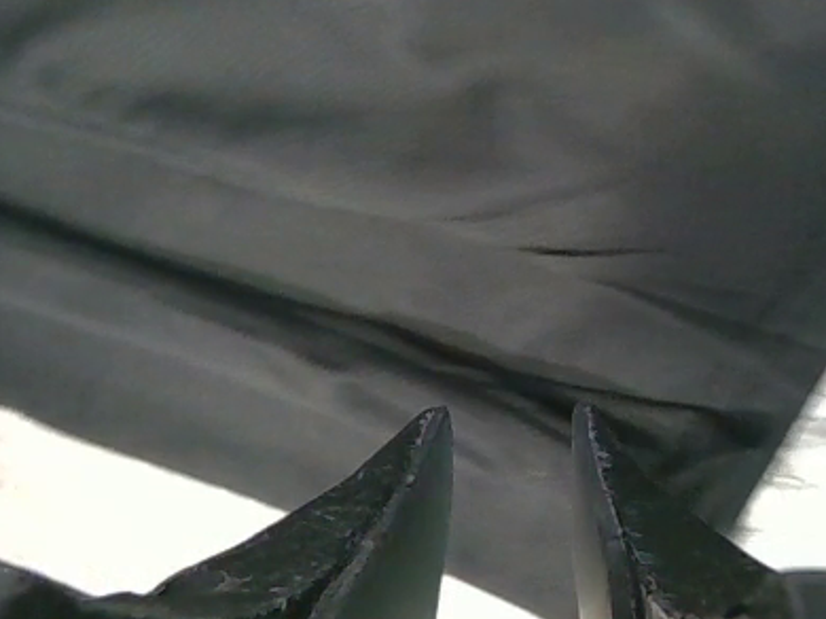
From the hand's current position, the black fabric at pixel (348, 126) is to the left.
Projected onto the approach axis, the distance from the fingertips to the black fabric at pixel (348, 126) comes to 7 cm.
